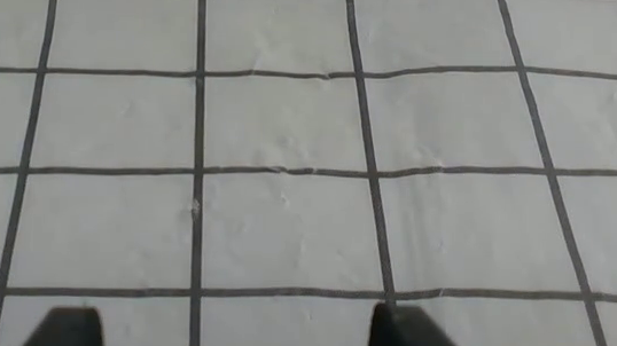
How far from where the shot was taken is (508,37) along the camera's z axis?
0.35m

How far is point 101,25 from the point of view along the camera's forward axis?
0.34 metres

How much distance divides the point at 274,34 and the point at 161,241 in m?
0.10

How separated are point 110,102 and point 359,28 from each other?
0.294ft

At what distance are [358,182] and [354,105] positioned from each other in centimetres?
3.1

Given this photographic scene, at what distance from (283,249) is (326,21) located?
3.97 inches

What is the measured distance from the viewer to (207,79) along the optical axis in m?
0.33

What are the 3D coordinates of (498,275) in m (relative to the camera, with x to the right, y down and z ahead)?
(0.050, 0.027, 0.285)

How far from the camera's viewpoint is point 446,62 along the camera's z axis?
342mm

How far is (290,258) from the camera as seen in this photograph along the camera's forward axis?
0.28m

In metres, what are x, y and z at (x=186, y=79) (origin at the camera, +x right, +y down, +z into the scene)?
(-0.039, -0.030, 0.326)

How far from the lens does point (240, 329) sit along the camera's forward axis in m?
0.26

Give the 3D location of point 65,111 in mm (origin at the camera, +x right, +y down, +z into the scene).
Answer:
(-74, -19, 310)

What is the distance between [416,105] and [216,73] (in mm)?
64

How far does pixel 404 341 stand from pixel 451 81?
232 mm

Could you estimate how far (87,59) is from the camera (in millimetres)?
328

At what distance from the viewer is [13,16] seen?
0.34 m

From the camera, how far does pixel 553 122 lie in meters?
0.33
